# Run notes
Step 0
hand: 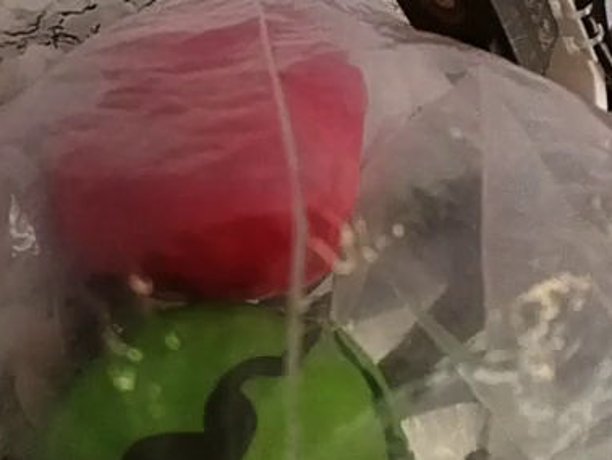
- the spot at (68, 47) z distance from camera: 14.6 centimetres
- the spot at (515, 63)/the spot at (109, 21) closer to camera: the spot at (515, 63)
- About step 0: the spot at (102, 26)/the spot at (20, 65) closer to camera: the spot at (20, 65)
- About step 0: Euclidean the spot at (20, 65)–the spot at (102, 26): 3.9 centimetres
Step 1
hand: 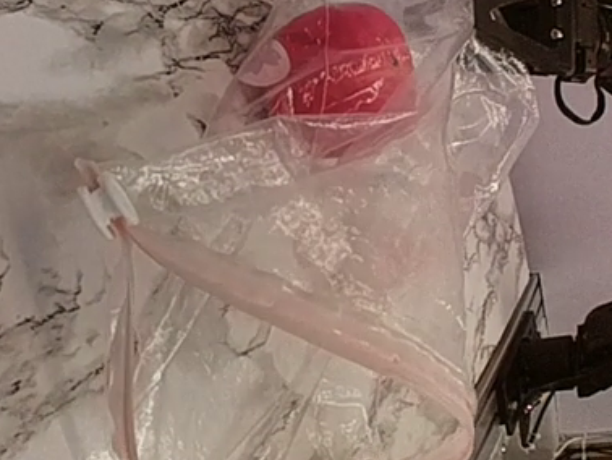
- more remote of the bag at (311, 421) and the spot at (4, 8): the bag at (311, 421)
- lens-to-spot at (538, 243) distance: 76.0 centimetres
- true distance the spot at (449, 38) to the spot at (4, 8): 22.2 centimetres
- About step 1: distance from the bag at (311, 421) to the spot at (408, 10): 21.9 centimetres
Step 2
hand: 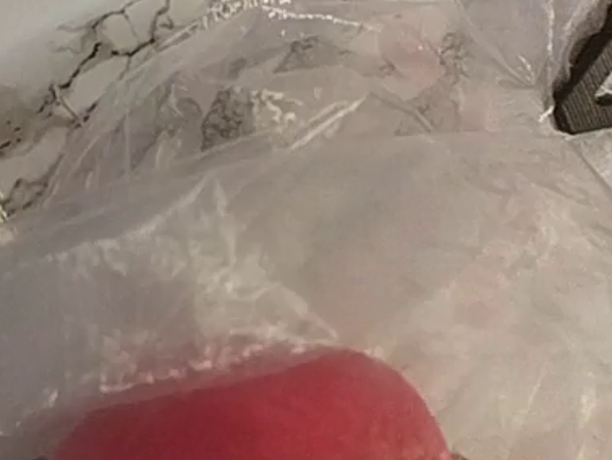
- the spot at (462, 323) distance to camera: 17.4 centimetres
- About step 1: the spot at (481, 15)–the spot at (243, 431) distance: 25.7 centimetres
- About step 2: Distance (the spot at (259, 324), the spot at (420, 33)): 12.3 centimetres
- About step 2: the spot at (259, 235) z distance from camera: 14.3 centimetres
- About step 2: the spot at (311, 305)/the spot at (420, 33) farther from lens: the spot at (420, 33)
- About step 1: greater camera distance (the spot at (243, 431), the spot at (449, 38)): the spot at (449, 38)
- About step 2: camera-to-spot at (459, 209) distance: 18.1 centimetres
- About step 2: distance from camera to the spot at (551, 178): 21.1 centimetres
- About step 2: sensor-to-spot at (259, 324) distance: 13.8 centimetres
